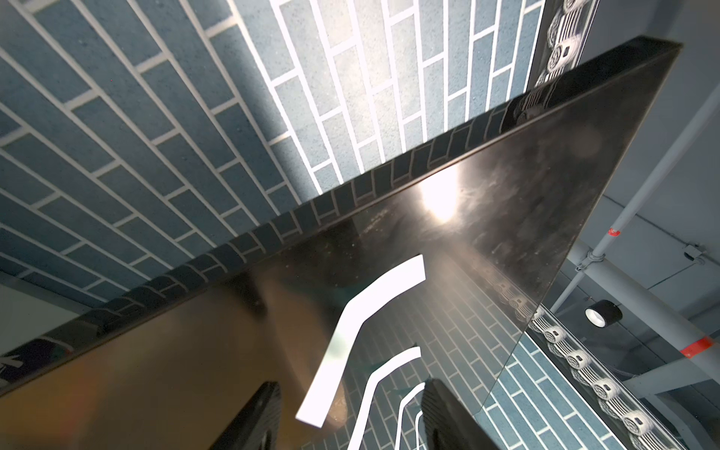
estimated depth of point (512, 161) = 3.5 in
range to point (197, 24) = 10.0 in
point (80, 21) z-depth = 9.0 in
Euclidean distance point (197, 24) to point (512, 161) = 12.7 in
point (547, 144) depth estimate = 3.5 in
camera range to point (416, 107) = 15.6 in
point (70, 74) camera distance = 9.7 in
